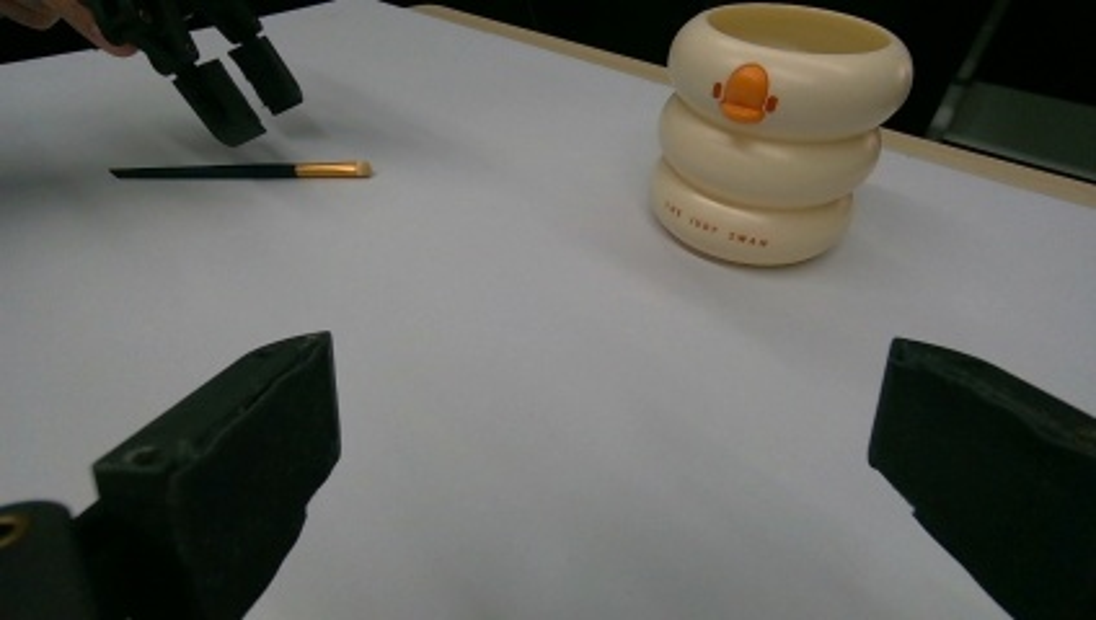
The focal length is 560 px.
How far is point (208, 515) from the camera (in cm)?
6.2
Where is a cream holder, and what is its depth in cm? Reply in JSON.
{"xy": [763, 174], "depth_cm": 23.8}
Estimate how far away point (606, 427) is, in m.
0.202
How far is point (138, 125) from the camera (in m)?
0.383
